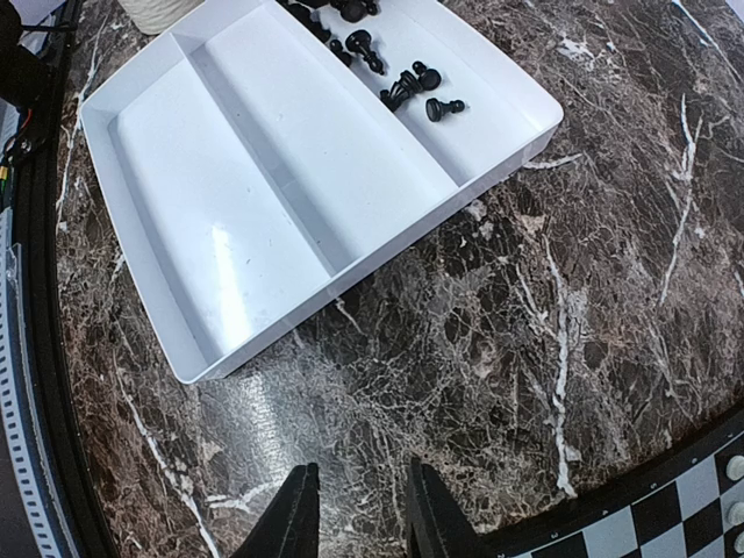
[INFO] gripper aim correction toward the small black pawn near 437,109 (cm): right by 5 and up by 8
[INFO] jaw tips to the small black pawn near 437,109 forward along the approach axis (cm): 19
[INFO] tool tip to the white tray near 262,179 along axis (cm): 19
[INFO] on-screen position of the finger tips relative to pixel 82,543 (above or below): above
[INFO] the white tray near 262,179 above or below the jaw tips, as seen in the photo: above
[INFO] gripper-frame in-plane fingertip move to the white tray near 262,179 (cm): left by 7 and up by 4
